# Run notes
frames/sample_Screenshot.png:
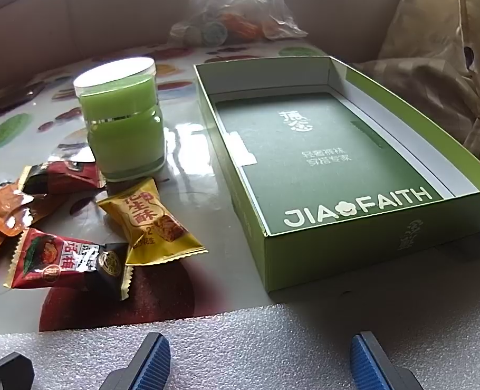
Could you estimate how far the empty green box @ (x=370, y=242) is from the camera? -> 13.6 centimetres
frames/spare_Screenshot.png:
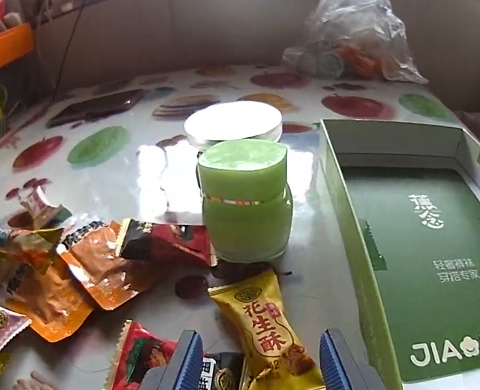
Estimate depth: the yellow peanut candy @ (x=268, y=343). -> 13.2 centimetres
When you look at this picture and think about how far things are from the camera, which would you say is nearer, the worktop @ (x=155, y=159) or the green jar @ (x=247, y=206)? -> the green jar
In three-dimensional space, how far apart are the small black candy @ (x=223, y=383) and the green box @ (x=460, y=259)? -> 16.9 centimetres
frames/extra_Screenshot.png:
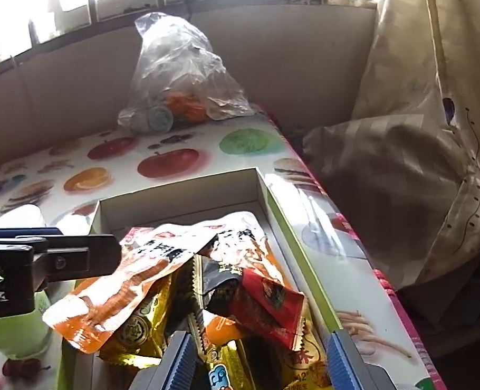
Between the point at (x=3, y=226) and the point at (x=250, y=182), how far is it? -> 22.1 centimetres
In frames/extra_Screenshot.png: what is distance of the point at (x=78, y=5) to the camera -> 55.2 centimetres
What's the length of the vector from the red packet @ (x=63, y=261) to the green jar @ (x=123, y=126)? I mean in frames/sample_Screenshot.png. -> 9.2 centimetres
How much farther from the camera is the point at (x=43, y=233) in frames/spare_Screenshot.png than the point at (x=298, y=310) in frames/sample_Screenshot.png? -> 7.5 centimetres
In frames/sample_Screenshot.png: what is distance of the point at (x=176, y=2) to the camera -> 59.2 centimetres
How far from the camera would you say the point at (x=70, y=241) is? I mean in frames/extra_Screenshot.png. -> 12.2 centimetres
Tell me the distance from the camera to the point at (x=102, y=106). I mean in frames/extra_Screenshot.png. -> 60.8 centimetres
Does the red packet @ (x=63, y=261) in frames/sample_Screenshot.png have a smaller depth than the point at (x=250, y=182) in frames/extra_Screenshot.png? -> yep
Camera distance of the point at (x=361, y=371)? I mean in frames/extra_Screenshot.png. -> 7.9 centimetres
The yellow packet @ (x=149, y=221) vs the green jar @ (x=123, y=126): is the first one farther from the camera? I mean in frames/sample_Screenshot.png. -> nope
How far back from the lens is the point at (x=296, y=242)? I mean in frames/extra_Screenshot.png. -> 19.8 centimetres
